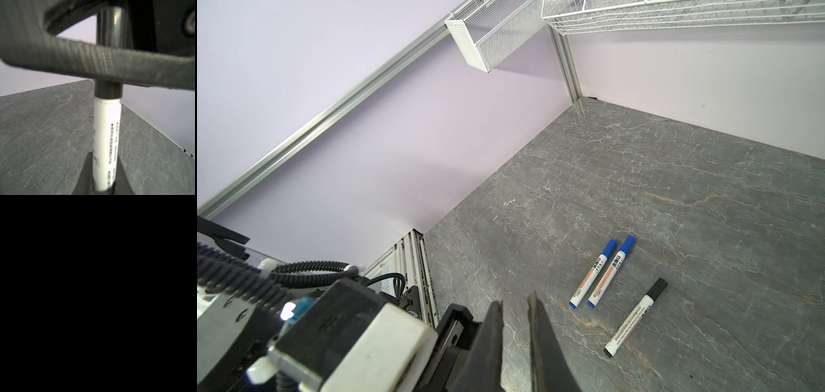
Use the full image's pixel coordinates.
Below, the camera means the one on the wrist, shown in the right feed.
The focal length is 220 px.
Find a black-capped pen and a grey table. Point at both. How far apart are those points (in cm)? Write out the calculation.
Black-capped pen: pixel (636, 319), depth ≈ 32.9 cm
Grey table: pixel (707, 190), depth ≈ 39.9 cm
Offset across the image ≈ 24.6 cm
Depth offset = 39.9 - 32.9 = 7.0 cm
Distance = √(offset across the image² + depth offset²) = √(24.6² + 7.0²) = 25.6 cm
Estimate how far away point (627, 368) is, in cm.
31.0
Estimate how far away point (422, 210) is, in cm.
72.4
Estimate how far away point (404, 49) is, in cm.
51.2
